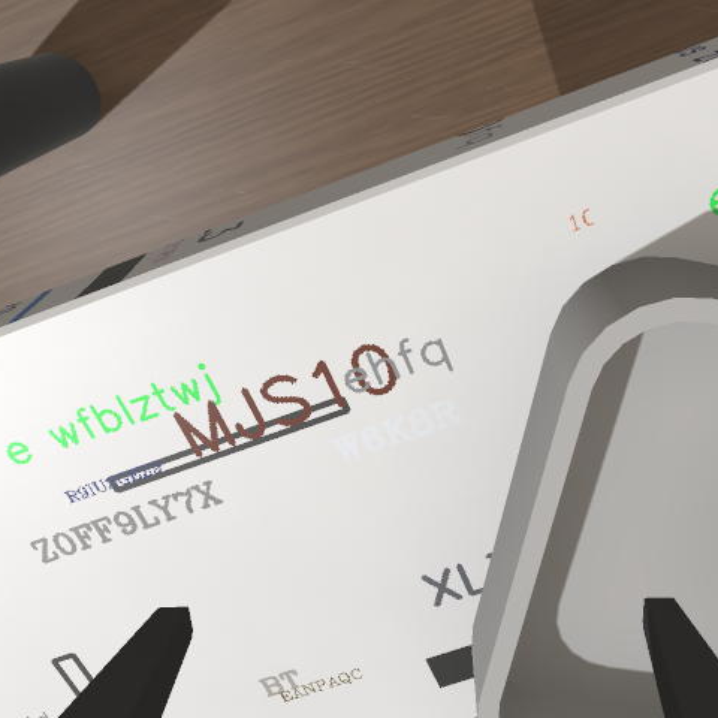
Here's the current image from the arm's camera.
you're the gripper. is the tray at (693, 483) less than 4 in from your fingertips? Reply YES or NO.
NO
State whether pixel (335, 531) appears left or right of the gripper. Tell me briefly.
To center on pixel (335, 531), the arm must translate left.
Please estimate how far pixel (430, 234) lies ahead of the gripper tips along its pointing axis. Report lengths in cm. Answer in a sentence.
The along-axis distance from the fingertips to pixel (430, 234) works out to 12.6 cm.
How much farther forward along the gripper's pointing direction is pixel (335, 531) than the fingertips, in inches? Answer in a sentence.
Looking down the gripper's axis, the fingertips are behind pixel (335, 531) by 4.9 in.
